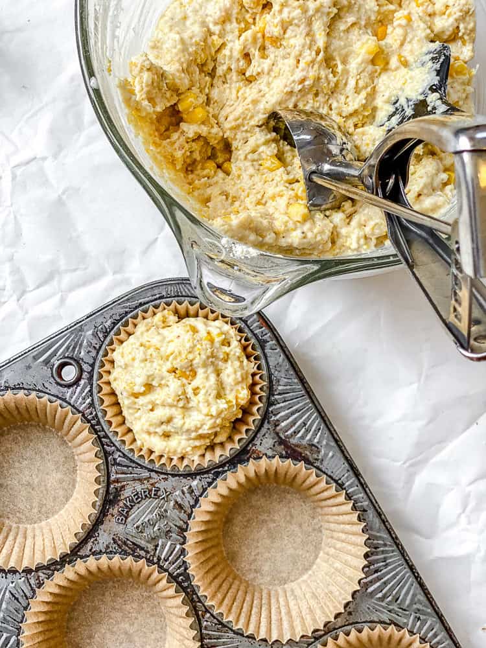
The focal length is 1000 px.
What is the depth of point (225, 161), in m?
0.34
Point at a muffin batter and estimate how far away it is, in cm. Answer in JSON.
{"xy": [181, 383], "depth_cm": 37.6}
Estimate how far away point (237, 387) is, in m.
0.38
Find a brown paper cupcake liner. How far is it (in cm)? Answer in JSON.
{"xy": [285, 598], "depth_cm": 39.6}
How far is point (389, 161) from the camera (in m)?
0.30
